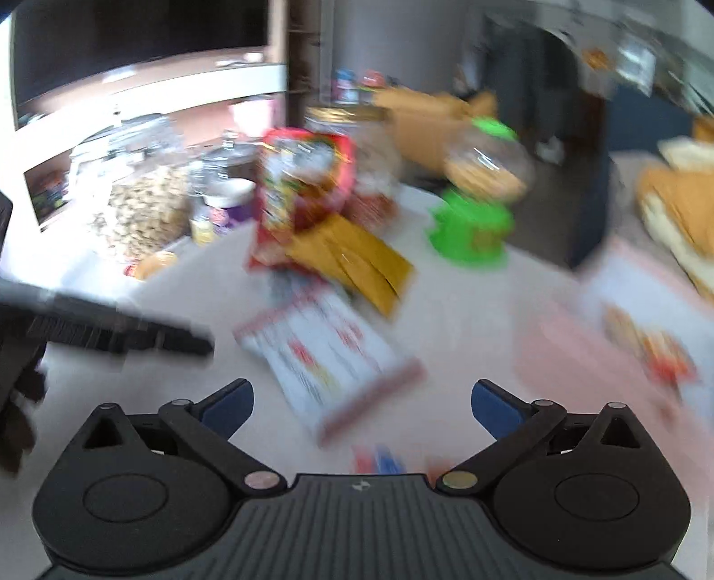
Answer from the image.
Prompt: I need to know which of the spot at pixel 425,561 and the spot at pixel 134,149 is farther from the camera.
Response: The spot at pixel 134,149 is the farther one.

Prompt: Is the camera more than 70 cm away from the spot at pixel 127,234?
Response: No

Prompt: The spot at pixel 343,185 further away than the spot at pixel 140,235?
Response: No

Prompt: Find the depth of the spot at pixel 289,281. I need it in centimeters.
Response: The spot at pixel 289,281 sits about 28.0 cm away.

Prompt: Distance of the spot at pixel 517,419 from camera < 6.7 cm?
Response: No

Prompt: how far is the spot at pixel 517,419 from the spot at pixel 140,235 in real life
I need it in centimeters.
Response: Around 62.5 cm, point to point.

